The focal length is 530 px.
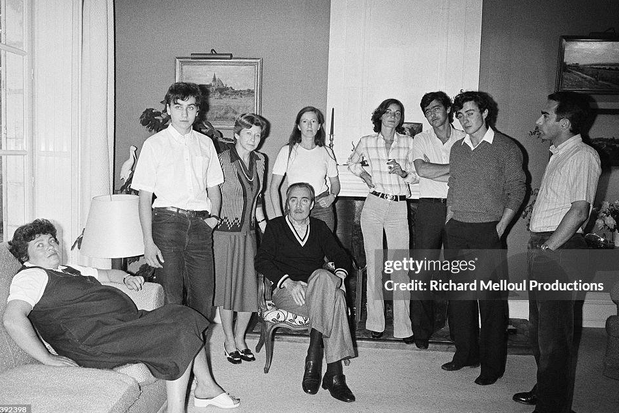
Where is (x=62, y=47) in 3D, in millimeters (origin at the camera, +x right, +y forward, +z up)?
(-1601, 3421, 1025)

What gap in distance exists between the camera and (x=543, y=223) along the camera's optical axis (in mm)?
2671

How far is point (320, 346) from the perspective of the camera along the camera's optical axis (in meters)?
3.05

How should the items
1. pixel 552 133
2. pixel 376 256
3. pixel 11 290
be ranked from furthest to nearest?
pixel 376 256, pixel 552 133, pixel 11 290

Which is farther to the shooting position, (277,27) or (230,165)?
(277,27)

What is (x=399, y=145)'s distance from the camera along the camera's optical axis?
3.82 m

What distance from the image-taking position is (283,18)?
442 centimetres

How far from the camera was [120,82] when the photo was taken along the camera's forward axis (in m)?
4.54

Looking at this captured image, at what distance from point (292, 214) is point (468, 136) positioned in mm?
1155

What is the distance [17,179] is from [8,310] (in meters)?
1.42

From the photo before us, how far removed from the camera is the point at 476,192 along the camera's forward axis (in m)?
3.06

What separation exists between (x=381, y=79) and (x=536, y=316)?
239 centimetres

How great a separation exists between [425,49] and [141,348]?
131 inches

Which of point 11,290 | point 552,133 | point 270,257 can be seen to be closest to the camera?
point 11,290

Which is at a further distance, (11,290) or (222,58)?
(222,58)

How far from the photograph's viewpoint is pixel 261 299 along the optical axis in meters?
3.29

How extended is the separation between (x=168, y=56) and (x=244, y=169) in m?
1.75

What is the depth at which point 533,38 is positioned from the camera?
4301 millimetres

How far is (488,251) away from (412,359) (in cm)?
97

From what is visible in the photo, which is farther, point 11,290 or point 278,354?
point 278,354

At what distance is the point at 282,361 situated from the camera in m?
3.48

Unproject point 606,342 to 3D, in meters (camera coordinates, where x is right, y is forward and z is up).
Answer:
(2.19, 3.92, -1.00)

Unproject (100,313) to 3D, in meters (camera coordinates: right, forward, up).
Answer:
(-0.88, 2.25, -0.45)
